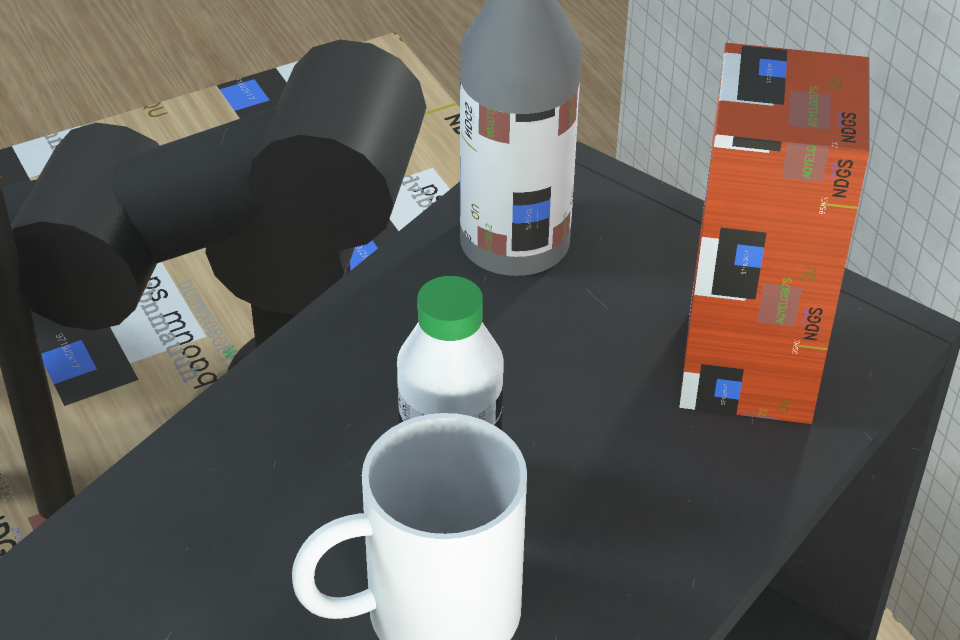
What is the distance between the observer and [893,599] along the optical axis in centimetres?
176.5

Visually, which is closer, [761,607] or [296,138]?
[296,138]

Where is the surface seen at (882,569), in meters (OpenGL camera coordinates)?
(0.259, -0.161, -1.119)

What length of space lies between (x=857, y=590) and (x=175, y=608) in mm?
504

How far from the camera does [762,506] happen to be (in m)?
0.886

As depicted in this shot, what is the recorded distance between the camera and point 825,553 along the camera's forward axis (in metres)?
1.146

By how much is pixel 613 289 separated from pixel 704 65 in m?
0.803

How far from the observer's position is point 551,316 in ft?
3.229

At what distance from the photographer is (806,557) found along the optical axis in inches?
45.71

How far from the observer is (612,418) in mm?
929

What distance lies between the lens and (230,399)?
936 mm

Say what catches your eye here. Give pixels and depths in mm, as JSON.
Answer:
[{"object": "box", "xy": [775, 229], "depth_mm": 837}]

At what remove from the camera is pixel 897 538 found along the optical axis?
1095 millimetres

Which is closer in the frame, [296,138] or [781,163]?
[781,163]

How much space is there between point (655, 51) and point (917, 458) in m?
0.876

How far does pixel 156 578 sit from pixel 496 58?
1.044 feet

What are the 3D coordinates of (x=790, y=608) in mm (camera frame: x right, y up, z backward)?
(213, -198, -1192)

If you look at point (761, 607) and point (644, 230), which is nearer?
point (644, 230)
